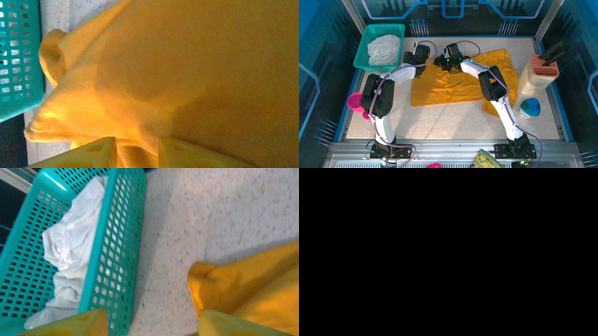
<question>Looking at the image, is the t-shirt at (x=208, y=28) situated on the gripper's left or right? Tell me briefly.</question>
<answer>Right, judging by the image.</answer>
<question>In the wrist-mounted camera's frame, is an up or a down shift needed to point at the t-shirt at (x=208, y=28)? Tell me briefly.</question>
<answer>Up, in the camera frame.</answer>
